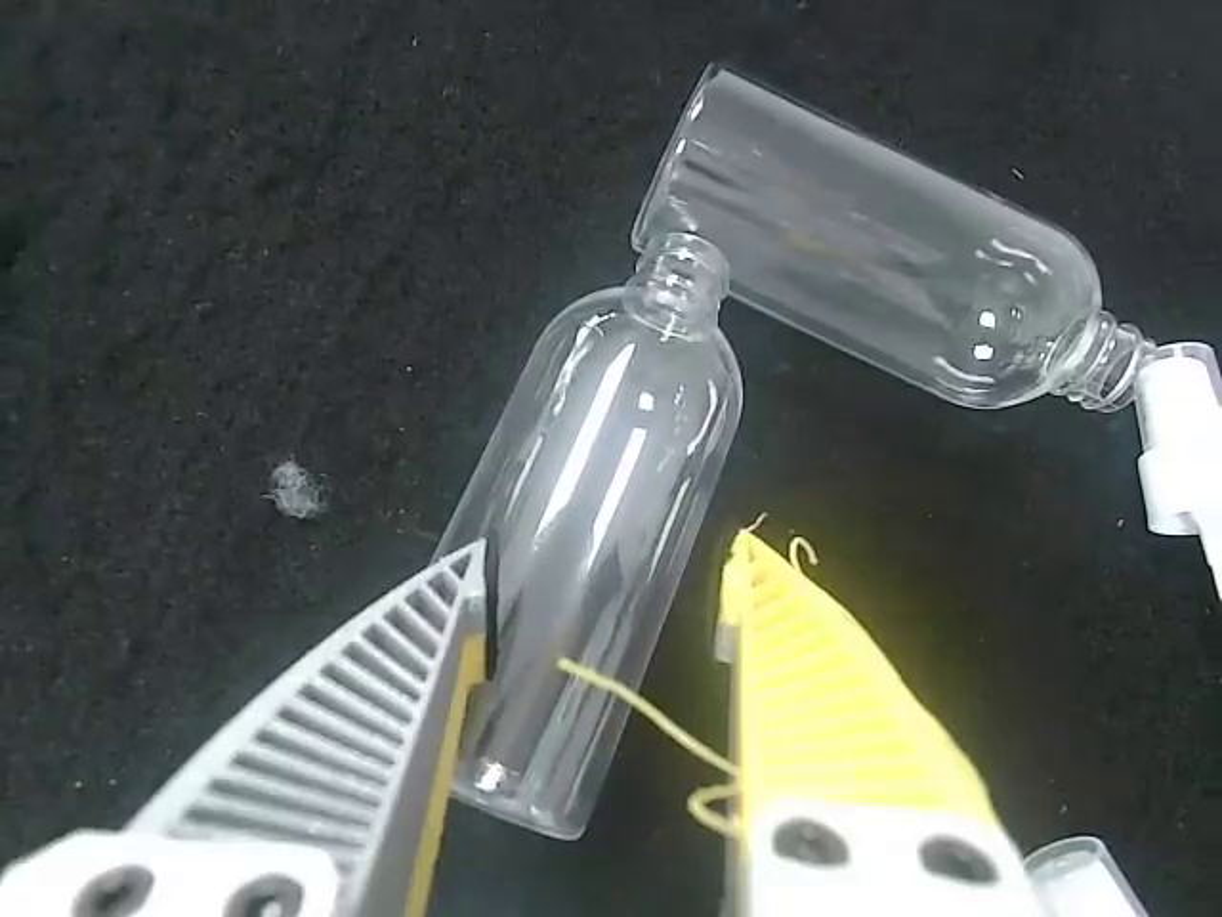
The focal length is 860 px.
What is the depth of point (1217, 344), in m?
0.225
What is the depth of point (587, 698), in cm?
14.4
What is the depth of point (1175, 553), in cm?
20.3
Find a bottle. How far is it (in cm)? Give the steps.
Pixel: (587, 495)
Endpoints: (470, 801), (682, 234)
Apparent span = √((682 − 470)² + (801 − 234)²) = 605 px
Physical span ≈ 10.9 cm
Depth = focal length × physical span / apparent span = 860 × 10.9 / 605 = 15.5 cm
